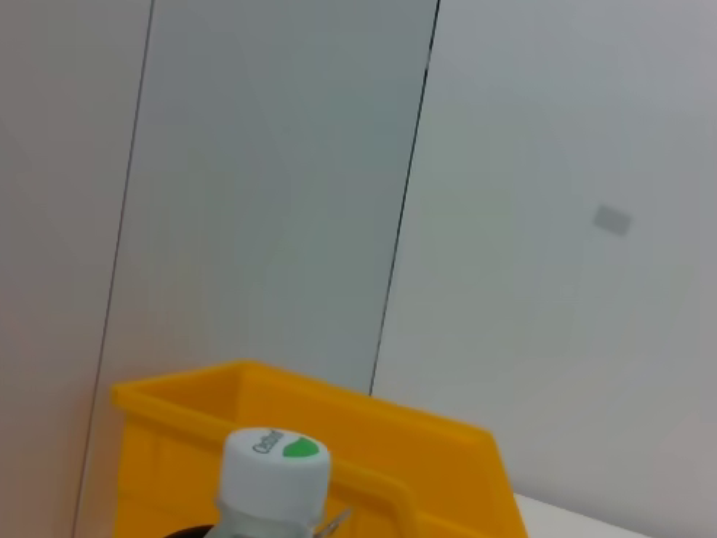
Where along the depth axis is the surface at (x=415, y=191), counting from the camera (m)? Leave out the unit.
0.895
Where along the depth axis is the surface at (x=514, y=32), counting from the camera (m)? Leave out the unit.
0.851
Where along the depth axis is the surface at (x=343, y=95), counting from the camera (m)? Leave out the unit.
0.739
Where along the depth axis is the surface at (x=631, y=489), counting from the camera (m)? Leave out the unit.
0.835
